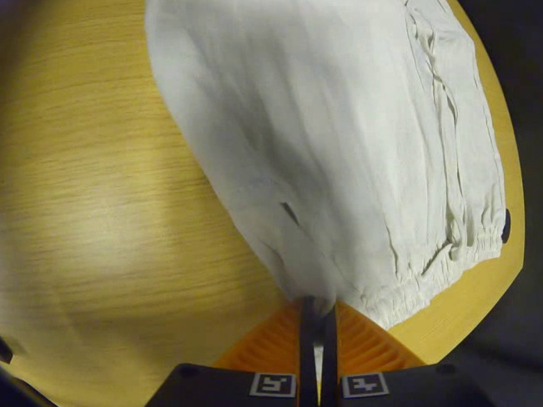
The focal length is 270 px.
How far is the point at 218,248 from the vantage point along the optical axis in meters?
0.124

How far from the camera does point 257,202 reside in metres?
0.126

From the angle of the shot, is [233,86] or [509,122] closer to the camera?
[233,86]

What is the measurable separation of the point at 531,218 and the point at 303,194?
46.9 centimetres

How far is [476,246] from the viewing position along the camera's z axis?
0.199 metres

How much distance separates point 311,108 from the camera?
0.435ft

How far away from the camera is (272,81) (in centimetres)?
12.3

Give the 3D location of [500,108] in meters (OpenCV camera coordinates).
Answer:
(0.355, -0.168, 0.276)

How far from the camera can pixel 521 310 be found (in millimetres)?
306

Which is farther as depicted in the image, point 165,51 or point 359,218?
point 359,218

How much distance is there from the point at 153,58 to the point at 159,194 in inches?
2.97

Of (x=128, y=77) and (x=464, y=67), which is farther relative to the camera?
(x=464, y=67)

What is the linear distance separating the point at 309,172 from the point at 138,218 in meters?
0.088

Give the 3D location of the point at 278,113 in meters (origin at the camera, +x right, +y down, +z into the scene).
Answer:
(0.002, -0.050, 0.126)

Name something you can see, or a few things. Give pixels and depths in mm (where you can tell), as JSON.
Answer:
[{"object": "trousers", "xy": [320, 96], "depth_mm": 135}, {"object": "table", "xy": [54, 197]}]

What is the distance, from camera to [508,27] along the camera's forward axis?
20.7 centimetres

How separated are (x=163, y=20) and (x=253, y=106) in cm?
7.7

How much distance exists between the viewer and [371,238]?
148mm
